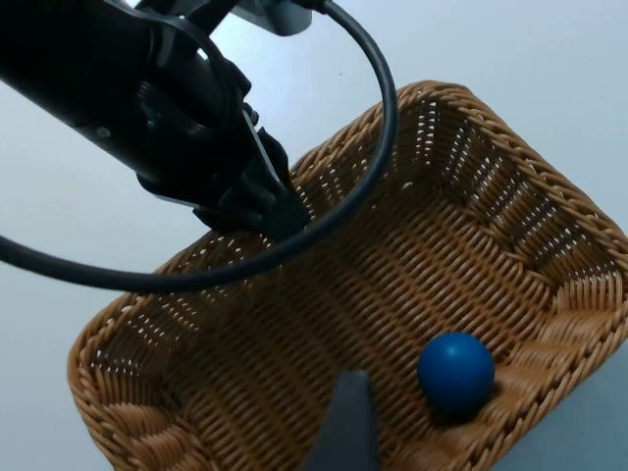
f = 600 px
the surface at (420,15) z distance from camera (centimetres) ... 48.8
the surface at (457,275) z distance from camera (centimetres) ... 39.7
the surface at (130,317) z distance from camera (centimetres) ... 34.7
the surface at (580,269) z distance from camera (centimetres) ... 36.4
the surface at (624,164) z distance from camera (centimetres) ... 43.0
